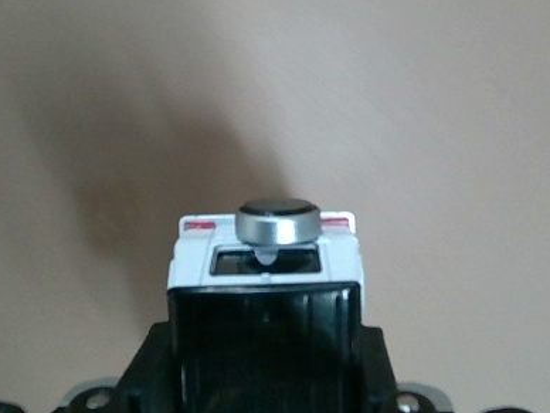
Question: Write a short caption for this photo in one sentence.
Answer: A white toy vehicle with red corners and a round silver and black piece sits at the black gripper.

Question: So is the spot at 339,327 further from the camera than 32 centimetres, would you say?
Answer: nope

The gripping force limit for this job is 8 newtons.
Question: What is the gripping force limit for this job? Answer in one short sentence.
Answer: The gripping force limit is 8 newtons.

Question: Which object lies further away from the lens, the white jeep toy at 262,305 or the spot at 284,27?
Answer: the spot at 284,27

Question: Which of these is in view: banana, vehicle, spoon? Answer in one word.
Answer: Vehicle

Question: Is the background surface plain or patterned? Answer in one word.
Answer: Plain

